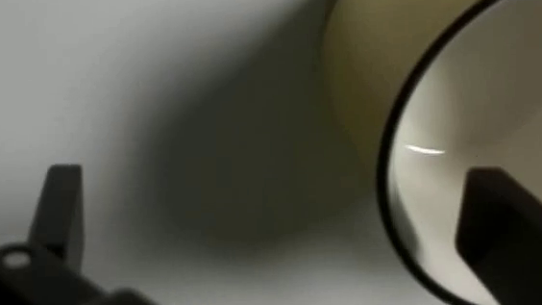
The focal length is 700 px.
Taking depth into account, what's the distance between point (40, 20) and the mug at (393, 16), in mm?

116 mm

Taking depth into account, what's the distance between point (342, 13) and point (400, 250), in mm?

79 mm

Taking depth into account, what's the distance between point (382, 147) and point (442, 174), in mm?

90 mm

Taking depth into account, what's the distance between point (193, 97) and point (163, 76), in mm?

14 mm

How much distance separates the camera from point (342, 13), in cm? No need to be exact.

23 cm

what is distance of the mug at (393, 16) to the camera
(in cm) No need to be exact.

19 cm

